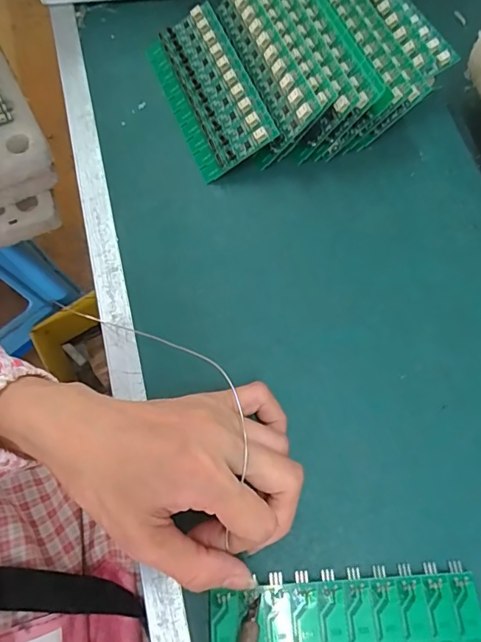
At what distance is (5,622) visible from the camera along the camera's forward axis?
299 millimetres

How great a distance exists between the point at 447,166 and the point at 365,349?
161 mm

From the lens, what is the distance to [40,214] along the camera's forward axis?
565 millimetres

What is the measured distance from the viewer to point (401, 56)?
323 millimetres

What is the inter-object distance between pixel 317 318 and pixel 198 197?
0.12m

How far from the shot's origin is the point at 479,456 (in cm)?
27.3

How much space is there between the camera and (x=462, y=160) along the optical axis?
345 mm

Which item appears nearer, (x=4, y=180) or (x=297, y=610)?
(x=297, y=610)

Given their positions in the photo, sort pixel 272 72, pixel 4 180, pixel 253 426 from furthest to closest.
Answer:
pixel 4 180 → pixel 272 72 → pixel 253 426

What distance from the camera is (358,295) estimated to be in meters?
0.31

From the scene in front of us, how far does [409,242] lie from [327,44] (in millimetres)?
150

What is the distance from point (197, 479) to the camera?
8.09 inches

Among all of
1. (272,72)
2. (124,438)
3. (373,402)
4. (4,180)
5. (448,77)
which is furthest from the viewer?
(4,180)

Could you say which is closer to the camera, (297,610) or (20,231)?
(297,610)

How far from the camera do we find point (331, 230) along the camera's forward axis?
1.070 feet

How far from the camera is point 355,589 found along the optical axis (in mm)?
244

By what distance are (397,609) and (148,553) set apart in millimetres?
133

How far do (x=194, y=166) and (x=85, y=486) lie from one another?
0.23m

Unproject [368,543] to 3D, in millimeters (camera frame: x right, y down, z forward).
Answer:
(71, 122, 254)

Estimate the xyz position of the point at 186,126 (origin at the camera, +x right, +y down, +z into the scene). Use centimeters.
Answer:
(-4.0, -14.5, 34.2)

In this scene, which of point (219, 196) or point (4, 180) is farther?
point (4, 180)

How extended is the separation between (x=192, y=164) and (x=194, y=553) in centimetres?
25.3

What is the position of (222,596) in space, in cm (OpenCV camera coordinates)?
(-0.9, 14.3, 24.1)
